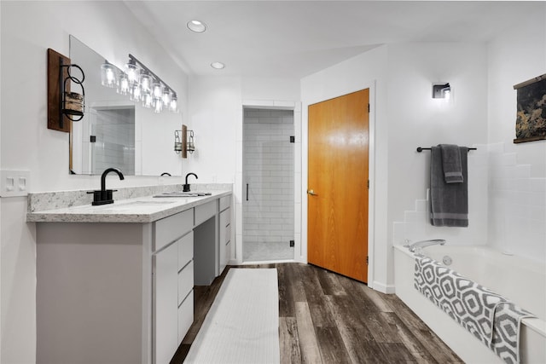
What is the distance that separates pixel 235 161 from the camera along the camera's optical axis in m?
3.21

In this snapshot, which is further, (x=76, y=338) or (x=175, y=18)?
(x=175, y=18)

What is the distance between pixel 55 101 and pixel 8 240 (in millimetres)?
695

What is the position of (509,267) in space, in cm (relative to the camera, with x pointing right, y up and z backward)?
(184, -66, -200)

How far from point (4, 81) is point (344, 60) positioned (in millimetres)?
2722

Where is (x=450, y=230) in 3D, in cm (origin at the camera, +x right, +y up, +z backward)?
(169, -46, -245)

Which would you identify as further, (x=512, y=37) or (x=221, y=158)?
(x=221, y=158)

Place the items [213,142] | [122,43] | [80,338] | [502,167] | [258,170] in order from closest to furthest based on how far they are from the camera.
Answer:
[80,338], [122,43], [502,167], [213,142], [258,170]

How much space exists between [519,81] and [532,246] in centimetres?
134

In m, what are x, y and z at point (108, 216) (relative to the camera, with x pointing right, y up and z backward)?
(-0.73, -0.15, -1.14)

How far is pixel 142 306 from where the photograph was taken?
1146mm

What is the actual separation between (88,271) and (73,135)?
78cm

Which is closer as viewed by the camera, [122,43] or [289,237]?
[122,43]

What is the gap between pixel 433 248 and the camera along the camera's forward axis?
2.33 metres

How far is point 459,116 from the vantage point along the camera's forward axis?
2.44 meters

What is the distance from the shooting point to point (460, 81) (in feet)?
8.00

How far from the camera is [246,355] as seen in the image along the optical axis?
152 cm

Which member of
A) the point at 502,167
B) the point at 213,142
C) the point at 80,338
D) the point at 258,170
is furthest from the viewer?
the point at 258,170

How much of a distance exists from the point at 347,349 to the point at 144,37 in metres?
2.83

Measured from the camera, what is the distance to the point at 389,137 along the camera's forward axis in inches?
94.7

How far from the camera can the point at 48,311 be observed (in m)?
1.18

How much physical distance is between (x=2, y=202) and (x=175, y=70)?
2224 mm

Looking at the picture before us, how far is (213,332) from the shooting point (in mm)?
1741
